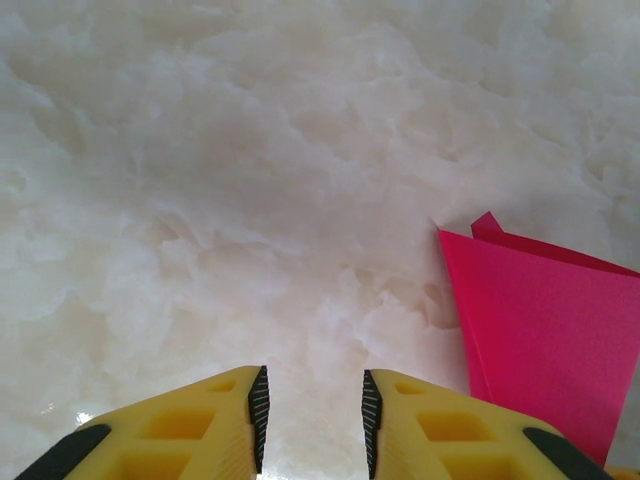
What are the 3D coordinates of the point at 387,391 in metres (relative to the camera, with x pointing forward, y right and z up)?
(0.077, 0.015, -0.029)

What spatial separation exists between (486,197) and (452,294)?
0.177 ft

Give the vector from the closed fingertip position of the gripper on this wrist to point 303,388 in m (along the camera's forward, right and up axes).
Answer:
(0.094, -0.006, -0.035)

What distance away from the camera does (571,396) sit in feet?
0.667

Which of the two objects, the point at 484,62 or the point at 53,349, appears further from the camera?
the point at 484,62

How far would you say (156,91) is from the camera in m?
0.182

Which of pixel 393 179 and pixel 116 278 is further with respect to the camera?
pixel 393 179

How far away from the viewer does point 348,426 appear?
190 mm

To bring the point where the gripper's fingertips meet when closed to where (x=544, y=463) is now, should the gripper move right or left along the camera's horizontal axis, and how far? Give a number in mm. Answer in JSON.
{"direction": "right", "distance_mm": 32}

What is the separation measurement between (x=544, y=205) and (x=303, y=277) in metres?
0.136

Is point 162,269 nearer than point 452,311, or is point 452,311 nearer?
point 162,269

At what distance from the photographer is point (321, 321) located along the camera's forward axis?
0.190 meters

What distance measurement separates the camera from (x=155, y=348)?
178 mm

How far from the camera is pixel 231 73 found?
18.7 cm

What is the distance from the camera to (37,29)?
0.175 m

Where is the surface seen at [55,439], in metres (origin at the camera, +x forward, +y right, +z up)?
(0.171, -0.113, -0.086)

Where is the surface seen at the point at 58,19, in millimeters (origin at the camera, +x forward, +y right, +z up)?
(177, -116, 102)

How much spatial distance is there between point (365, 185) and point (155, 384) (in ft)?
0.446

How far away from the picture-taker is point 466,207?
20.3 cm

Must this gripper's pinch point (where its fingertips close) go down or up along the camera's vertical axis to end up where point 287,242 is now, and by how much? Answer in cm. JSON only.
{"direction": "up", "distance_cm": 3.5}

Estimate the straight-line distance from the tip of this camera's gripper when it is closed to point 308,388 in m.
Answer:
0.101

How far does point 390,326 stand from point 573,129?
14.9 cm

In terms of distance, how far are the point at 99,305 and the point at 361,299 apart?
121 mm

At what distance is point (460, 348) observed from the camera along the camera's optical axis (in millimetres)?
200

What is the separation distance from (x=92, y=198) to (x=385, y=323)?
0.149 metres
